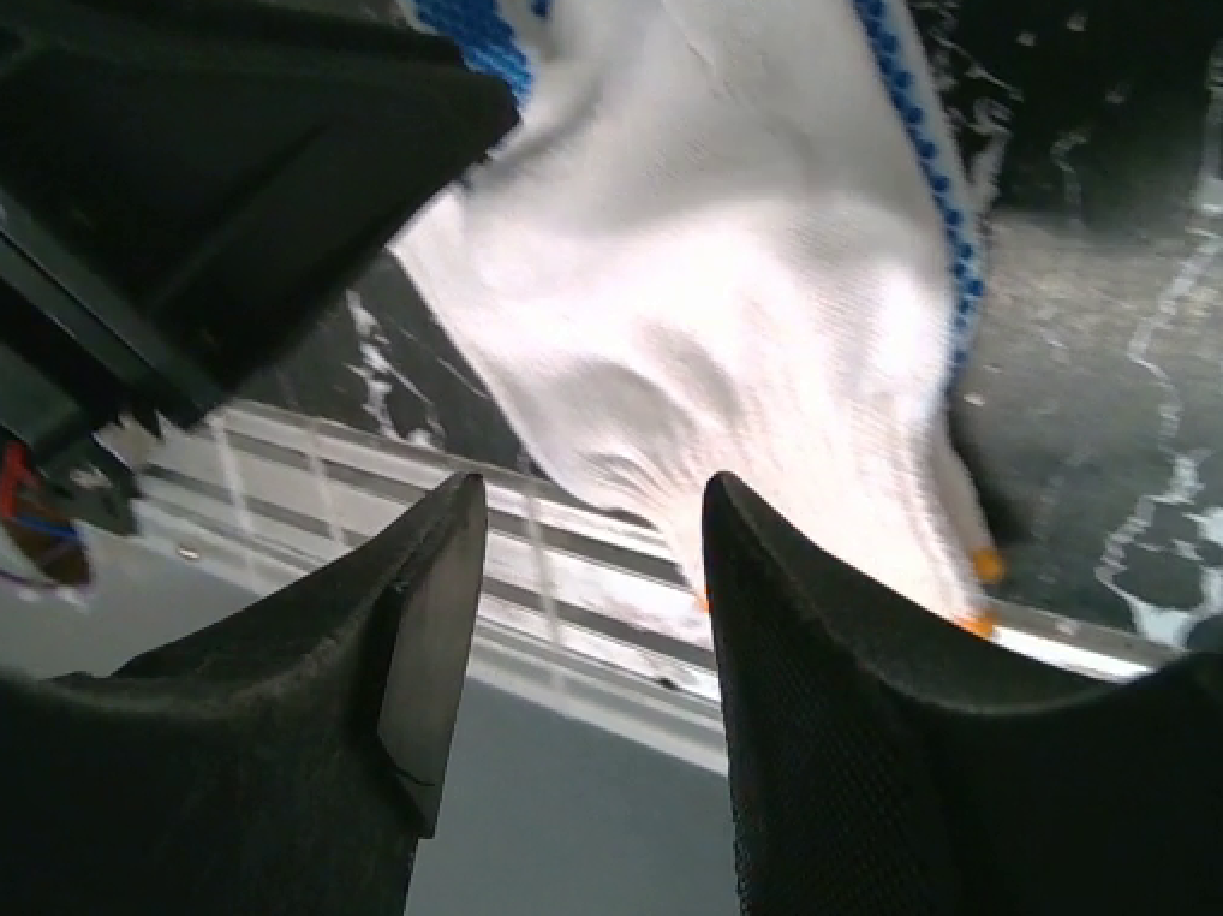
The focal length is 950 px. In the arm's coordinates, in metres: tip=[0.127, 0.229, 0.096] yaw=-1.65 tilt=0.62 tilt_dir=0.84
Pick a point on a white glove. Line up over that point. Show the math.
White glove: at (707, 268)
Going straight down, the gripper lands at: (759, 327)
Offset right in the image: about -0.013 m
Offset up in the image: about 0.012 m
Image right, in the arm's axes = (cos(yaw), sin(yaw)) = (cos(-1.65), sin(-1.65)) = (-0.079, -0.997)
Image up, in the arm's axes = (-sin(yaw), cos(yaw)) = (0.997, -0.079)
Move = offset right * image right + offset up * image up = -0.013 * (-0.079, -0.997) + 0.012 * (0.997, -0.079) = (0.013, 0.012) m
Target = tip + move = (0.127, 0.229) + (0.013, 0.012) = (0.140, 0.241) m
Distance to move = sqrt(0.013^2 + 0.012^2) = 0.018 m
Already lined up (within 0.02 m)? 0.018 < 0.02, so yes
